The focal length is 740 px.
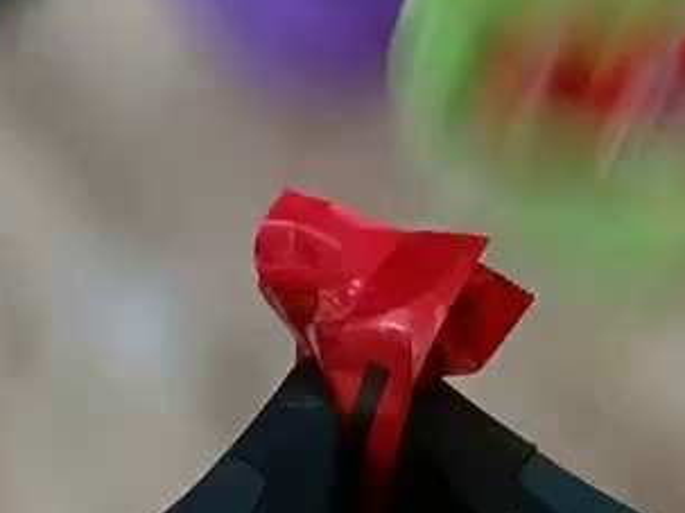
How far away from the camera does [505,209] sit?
31.7 centimetres

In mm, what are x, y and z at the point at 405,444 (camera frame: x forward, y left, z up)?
(87, -7, -22)

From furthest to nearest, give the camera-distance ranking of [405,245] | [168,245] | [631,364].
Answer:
1. [168,245]
2. [631,364]
3. [405,245]

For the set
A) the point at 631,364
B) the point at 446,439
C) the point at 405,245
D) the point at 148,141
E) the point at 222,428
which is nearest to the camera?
the point at 446,439

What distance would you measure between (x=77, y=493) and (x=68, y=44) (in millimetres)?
261

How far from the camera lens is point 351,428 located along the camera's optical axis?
8.5 centimetres

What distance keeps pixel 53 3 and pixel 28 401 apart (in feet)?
0.829

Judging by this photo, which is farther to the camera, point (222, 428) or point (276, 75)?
point (276, 75)

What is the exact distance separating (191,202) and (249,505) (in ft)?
1.008

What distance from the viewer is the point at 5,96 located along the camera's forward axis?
0.425 metres

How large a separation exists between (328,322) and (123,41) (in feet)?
1.209

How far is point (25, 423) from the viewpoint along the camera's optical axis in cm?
33.2

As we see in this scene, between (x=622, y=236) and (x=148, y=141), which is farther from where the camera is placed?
(x=148, y=141)

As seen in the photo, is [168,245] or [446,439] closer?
[446,439]

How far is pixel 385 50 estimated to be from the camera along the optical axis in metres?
0.365

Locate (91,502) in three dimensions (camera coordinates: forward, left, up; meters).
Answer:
(0.308, 0.108, -0.106)

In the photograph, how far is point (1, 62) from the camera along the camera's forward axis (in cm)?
43.9

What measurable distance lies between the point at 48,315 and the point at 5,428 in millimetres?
57

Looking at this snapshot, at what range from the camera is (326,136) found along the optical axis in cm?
35.4

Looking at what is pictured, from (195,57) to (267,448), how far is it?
0.355 meters

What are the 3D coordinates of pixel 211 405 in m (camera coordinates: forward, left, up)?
(0.313, 0.057, -0.064)

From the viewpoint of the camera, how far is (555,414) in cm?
27.7

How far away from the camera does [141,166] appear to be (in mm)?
377
